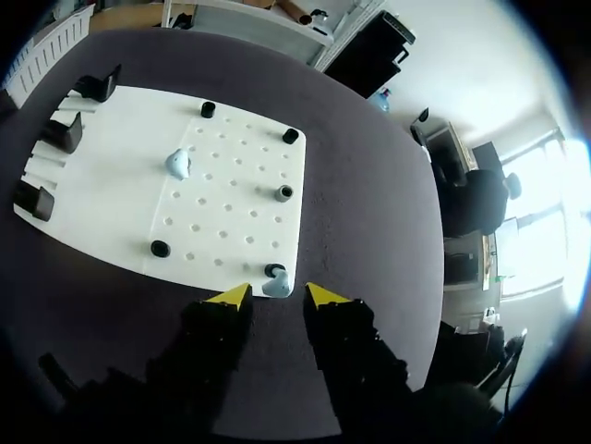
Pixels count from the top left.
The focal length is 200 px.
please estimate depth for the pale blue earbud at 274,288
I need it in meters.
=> The camera is 0.107 m from the pale blue earbud at 274,288.
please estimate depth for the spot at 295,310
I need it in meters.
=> The camera is 0.149 m from the spot at 295,310.
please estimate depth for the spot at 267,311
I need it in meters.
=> The camera is 0.139 m from the spot at 267,311.
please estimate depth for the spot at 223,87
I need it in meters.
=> The camera is 0.173 m from the spot at 223,87.
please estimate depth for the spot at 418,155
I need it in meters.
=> The camera is 0.359 m from the spot at 418,155.
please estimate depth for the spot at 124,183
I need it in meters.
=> The camera is 0.107 m from the spot at 124,183.
